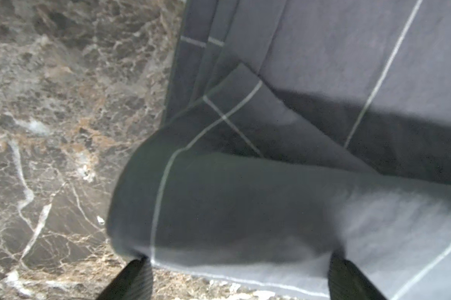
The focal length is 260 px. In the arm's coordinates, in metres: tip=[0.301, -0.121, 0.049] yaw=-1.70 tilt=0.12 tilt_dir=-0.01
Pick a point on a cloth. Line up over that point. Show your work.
Cloth: at (438, 41)
Spot straight below the gripper: (244, 208)
Offset right in the picture ~ 0.067 m
Offset up in the picture ~ 0.075 m
Picture right, in the arm's axes = (cos(yaw), sin(yaw)) = (cos(-1.70), sin(-1.70)) = (-0.129, -0.992)
Picture up, in the arm's axes = (-sin(yaw), cos(yaw)) = (0.992, -0.129)
Move = offset right * picture right + offset up * picture up = 0.067 * (-0.129, -0.992) + 0.075 * (0.992, -0.129) = (0.066, -0.076) m
Target = tip + move = (0.301, -0.121) + (0.066, -0.076) = (0.367, -0.197) m
Distance to move = sqrt(0.066**2 + (-0.076)**2) = 0.101 m
Lined up before the move (within 0.02 m)? 0.101 >= 0.02, so no
